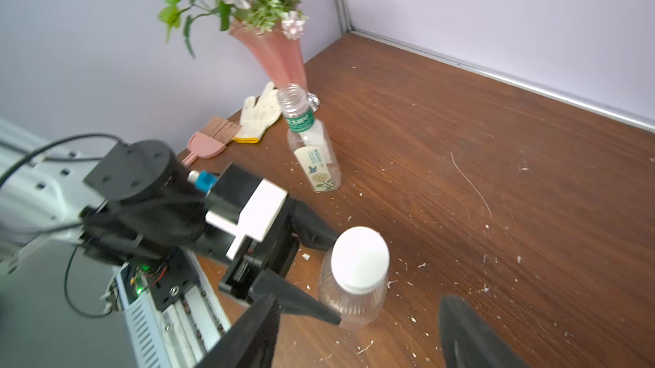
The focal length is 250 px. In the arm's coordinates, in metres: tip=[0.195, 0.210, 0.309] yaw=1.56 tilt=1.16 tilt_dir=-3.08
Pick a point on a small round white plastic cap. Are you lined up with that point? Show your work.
Small round white plastic cap: at (361, 252)
Where the gripper would land if it went straight down: (383, 365)
Gap right in the picture ≈ 0.000 m
Gap up in the picture ≈ 0.041 m
Picture right, in the arm's axes = (cos(yaw), sin(yaw)) = (cos(1.56), sin(1.56)) = (0.011, 1.000)
Picture up, in the arm's axes = (-sin(yaw), cos(yaw)) = (-1.000, 0.011)
Move = gap right × picture right + gap up × picture up = 0.000 × (0.011, 1.000) + 0.041 × (-1.000, 0.011) = (-0.041, 0.000) m
New position = tip + move = (0.195, 0.210) + (-0.041, 0.000) = (0.154, 0.210) m
Distance to move = √((-0.041)² + 0.000²) = 0.041 m
Lined up (within 0.02 m)? 0.041 ≥ 0.02, so no
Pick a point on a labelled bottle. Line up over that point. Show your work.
Labelled bottle: at (307, 134)
Where the gripper would land if it went straight down: (383, 365)
Gap right in the picture ≈ -0.090 m
Gap up in the picture ≈ 0.260 m
Picture right, in the arm's axes = (cos(yaw), sin(yaw)) = (cos(1.56), sin(1.56)) = (0.011, 1.000)
Picture up, in the arm's axes = (-sin(yaw), cos(yaw)) = (-1.000, 0.011)
Move = gap right × picture right + gap up × picture up = -0.090 × (0.011, 1.000) + 0.260 × (-1.000, 0.011) = (-0.261, -0.087) m
New position = tip + move = (0.195, 0.210) + (-0.261, -0.087) = (-0.066, 0.123) m
Distance to move = √((-0.261)² + (-0.087)²) = 0.275 m
Lined up to begin with (within 0.02 m)? 0.275 ≥ 0.02, so no
